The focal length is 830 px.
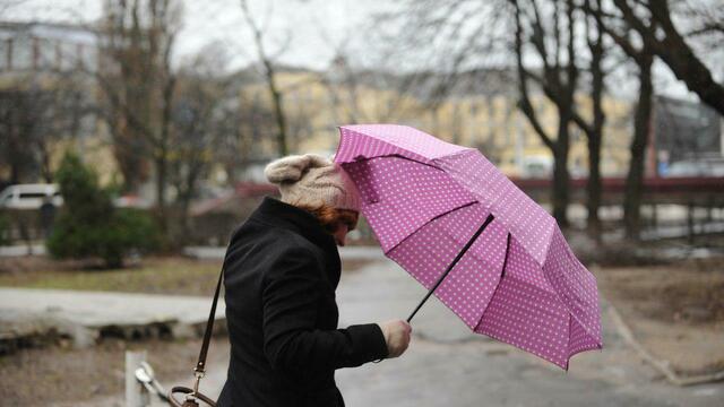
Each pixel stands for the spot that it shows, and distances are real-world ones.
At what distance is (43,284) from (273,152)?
133 ft

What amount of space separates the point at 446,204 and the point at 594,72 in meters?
19.0

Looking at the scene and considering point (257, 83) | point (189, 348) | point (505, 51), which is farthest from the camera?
point (257, 83)

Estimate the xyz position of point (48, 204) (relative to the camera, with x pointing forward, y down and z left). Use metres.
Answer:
(28.98, 0.02, 10.96)

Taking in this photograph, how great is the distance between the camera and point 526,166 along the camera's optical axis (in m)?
70.1

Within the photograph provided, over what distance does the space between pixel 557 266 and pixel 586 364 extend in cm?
618

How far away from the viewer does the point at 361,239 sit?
29297 millimetres

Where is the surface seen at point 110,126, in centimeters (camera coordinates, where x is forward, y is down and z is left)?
(2831, -264, 858)

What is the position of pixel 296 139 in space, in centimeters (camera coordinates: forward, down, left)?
(5919, -456, 464)

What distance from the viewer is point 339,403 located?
8.85 ft

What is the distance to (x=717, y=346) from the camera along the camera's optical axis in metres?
9.37

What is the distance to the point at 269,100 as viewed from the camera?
166ft

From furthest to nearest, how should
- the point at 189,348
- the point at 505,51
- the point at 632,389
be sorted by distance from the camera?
the point at 505,51, the point at 189,348, the point at 632,389

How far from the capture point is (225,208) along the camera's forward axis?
95.7 feet

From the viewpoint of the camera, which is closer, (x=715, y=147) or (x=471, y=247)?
(x=471, y=247)

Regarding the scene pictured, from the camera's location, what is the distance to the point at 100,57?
2681 centimetres

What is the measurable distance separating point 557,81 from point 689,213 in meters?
4.96

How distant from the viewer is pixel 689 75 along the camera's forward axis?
10.3m

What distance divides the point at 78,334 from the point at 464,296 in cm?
727

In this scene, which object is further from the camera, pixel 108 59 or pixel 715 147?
pixel 715 147

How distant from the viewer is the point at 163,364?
902 cm

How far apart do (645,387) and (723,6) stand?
723cm

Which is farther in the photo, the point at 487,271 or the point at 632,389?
the point at 632,389
